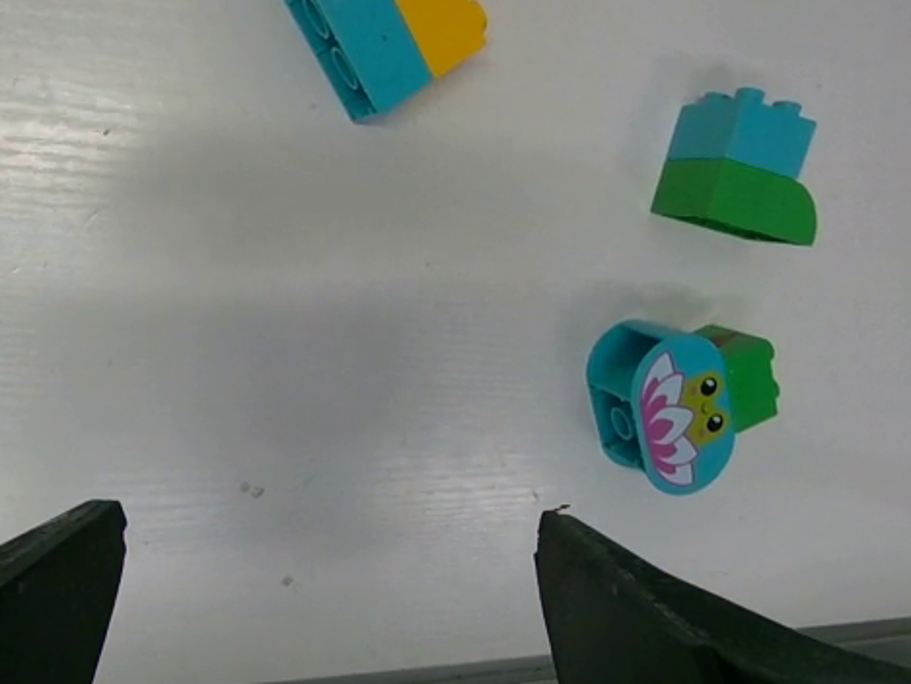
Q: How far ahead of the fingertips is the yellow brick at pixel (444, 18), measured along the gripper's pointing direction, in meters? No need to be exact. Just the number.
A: 0.15
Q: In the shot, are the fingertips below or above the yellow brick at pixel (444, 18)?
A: below
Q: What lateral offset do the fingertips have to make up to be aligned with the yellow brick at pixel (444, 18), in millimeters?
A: right: 30
